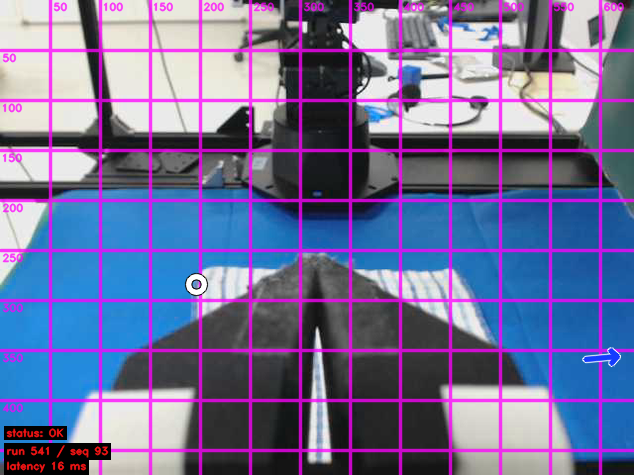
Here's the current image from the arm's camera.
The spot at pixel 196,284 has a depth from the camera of 614 millimeters.
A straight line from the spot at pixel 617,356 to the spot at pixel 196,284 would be 382 millimeters long.
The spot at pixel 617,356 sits 552 millimeters from the camera.
